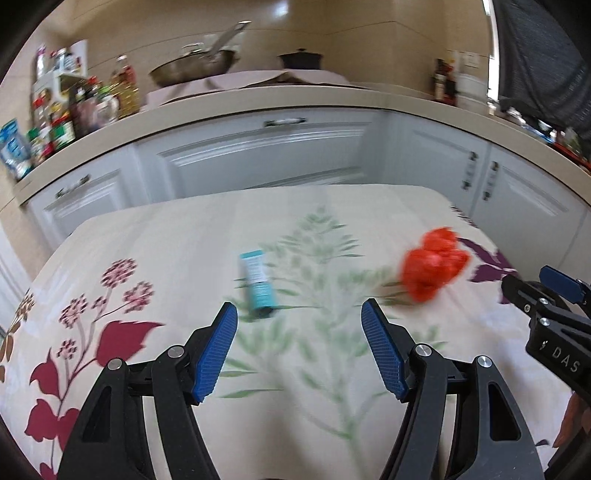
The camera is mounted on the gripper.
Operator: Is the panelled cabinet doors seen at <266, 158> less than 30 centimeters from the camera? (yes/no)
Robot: No
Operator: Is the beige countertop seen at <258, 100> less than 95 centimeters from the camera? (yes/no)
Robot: Yes
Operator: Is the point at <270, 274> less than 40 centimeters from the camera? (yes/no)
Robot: Yes
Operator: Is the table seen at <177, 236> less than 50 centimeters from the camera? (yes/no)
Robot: Yes
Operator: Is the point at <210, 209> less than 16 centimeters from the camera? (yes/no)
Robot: No
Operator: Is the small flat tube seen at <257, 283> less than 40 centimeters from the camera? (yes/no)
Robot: Yes
